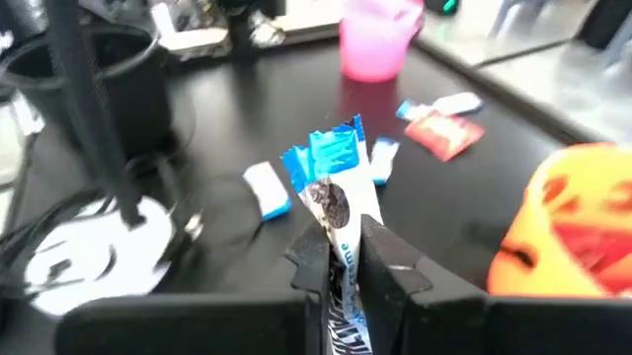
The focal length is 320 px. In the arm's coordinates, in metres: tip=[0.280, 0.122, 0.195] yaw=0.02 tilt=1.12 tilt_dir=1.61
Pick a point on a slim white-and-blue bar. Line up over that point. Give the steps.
Slim white-and-blue bar: pixel (334, 173)
Going straight down, the gripper lands at: (346, 229)
Error right in the picture ≈ -0.004 m
Error up in the picture ≈ 0.003 m
Picture right, in the arm's axes = (cos(yaw), sin(yaw)) = (cos(0.02), sin(0.02)) = (1.000, 0.020)
Picture up, in the arm's axes = (-sin(yaw), cos(yaw)) = (-0.020, 1.000)
Move = error right × picture right + error up × picture up = -0.004 × (1.000, 0.020) + 0.003 × (-0.020, 1.000) = (-0.004, 0.003) m
New position = tip + move = (0.280, 0.122) + (-0.004, 0.003) = (0.276, 0.125) m
Length of the move = √((-0.004)² + 0.003²) = 0.005 m
Lined up before moving (within 0.02 m)? 0.005 < 0.02, so yes
